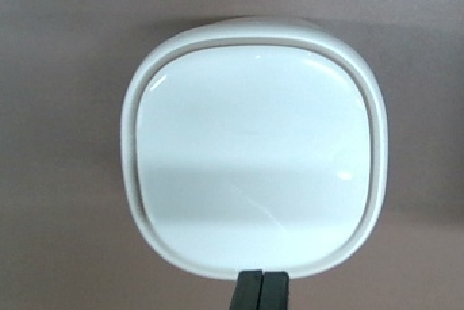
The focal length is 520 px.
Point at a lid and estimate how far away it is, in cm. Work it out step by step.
Position in the image: (254, 131)
Edge pixels: (122, 148), (386, 148)
Size in the image = 386 - 122 = 264 px
Physical size ≈ 13.0 cm
Distance = focal length * physical size / size in the image = 520 * 13.0 / 264 = 25.6 cm
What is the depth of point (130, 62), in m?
0.382
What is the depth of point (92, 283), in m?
0.422
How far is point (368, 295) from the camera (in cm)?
42.6
